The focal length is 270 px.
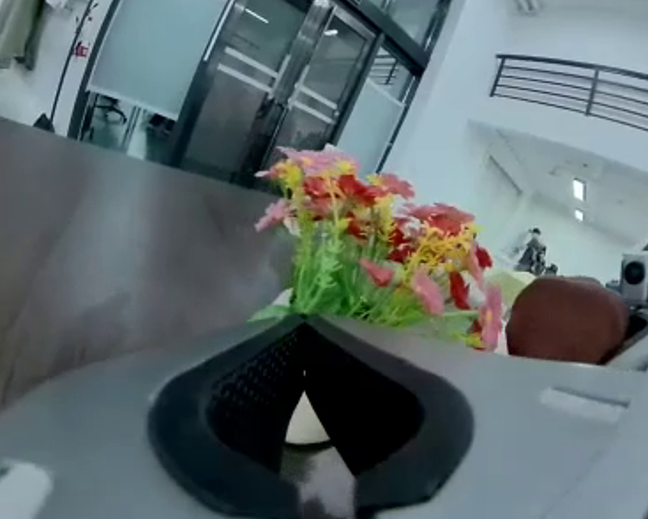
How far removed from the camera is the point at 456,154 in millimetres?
3800

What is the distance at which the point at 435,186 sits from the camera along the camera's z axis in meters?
3.899

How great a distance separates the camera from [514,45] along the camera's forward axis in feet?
9.815

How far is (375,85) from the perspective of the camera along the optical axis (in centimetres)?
280.1

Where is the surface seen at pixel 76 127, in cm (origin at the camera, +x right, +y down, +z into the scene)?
(-221.5, -103.0, 160.9)

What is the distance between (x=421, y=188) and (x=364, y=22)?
2402mm

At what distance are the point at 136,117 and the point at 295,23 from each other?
183.7cm

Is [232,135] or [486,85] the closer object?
[232,135]

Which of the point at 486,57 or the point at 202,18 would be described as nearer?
the point at 202,18

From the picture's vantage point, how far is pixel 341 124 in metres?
2.769

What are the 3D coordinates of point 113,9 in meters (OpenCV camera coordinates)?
(-1.690, -1.866, 1.123)

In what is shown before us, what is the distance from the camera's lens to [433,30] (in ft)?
9.026

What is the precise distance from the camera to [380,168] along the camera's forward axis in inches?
138.01

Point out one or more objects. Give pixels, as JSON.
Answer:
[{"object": "balcony railing", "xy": [622, 103]}]

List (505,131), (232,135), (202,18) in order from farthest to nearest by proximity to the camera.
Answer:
(505,131) > (232,135) > (202,18)

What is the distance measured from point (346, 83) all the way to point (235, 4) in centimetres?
148.4

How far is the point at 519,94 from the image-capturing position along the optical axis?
3088mm

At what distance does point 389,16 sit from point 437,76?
1.024 metres
